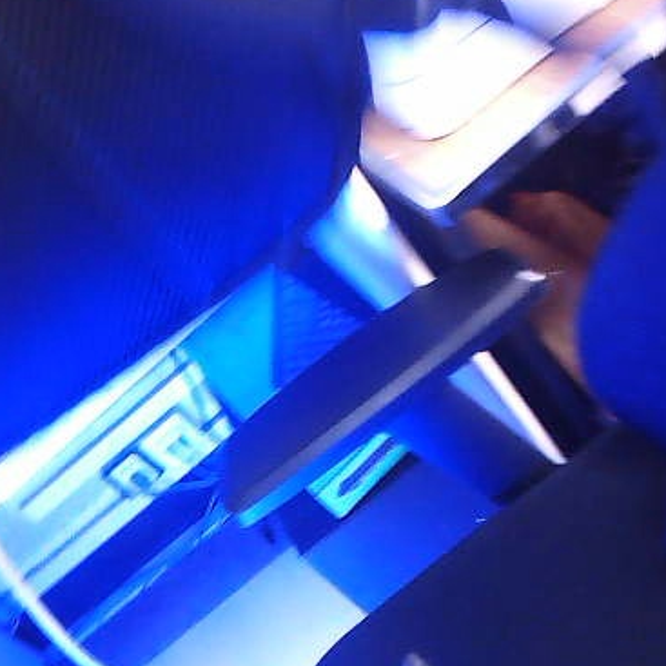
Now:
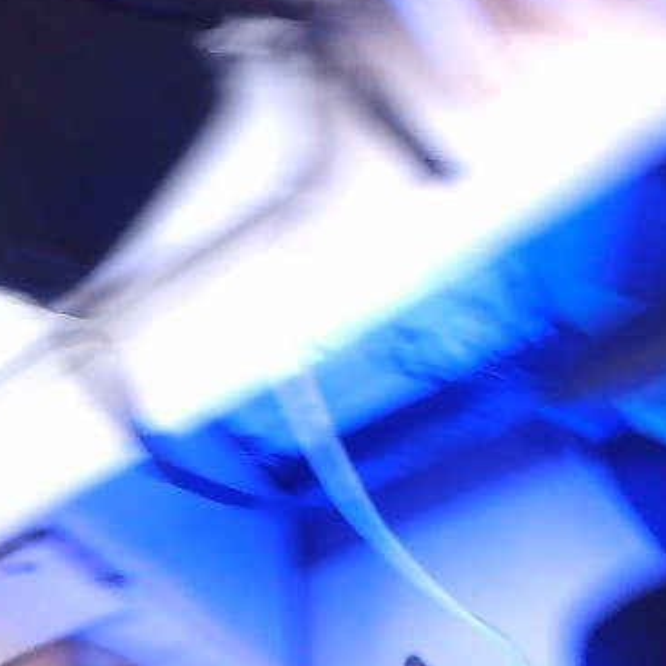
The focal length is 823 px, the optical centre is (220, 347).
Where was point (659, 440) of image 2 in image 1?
[325, 503]
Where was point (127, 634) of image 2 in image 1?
out of view
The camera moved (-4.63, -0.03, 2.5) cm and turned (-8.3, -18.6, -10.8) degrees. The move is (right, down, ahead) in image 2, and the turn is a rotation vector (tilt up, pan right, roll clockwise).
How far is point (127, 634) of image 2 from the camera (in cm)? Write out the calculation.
In image 1: out of view, so can't triangulate
Depth ~ 136.1 cm
